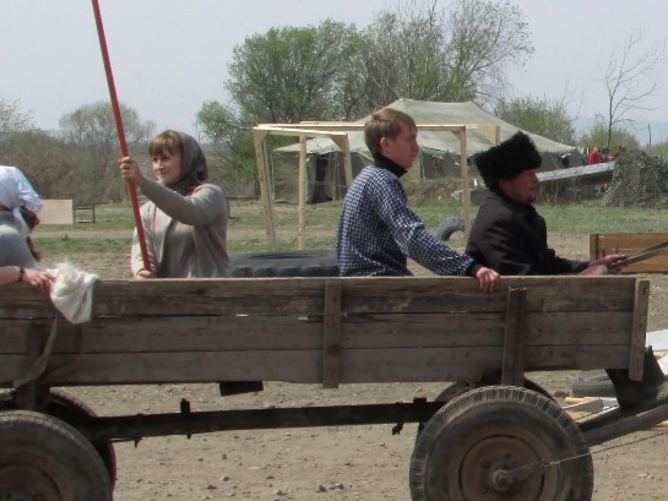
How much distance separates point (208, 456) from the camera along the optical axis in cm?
795

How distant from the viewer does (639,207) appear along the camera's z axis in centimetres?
3638

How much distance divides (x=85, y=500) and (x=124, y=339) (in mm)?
629

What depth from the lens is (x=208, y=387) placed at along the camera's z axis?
997 cm

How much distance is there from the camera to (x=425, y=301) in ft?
17.8

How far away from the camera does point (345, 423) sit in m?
5.85

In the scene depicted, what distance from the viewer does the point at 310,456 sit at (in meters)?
7.88

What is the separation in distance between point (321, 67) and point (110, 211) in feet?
64.8

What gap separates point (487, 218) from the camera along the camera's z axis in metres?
5.86

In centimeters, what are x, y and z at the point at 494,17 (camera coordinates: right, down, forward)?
(606, -879, 5089)

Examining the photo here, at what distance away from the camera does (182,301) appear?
209 inches

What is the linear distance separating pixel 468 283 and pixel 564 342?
1.62ft

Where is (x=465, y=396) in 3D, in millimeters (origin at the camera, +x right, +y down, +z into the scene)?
(525, 584, 5443)

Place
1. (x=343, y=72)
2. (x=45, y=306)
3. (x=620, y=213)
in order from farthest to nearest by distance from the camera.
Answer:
(x=343, y=72) → (x=620, y=213) → (x=45, y=306)

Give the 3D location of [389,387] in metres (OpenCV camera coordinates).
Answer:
(0.40, 1.01, 9.97)

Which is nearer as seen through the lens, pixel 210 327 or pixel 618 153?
pixel 210 327

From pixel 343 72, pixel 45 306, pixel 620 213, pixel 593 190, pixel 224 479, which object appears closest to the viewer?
pixel 45 306

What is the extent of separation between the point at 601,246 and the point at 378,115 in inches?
295

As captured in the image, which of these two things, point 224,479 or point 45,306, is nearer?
point 45,306

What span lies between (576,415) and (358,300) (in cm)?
242

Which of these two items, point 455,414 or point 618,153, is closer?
point 455,414

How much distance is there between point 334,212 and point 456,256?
25771 millimetres

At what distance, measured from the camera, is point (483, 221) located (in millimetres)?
5862
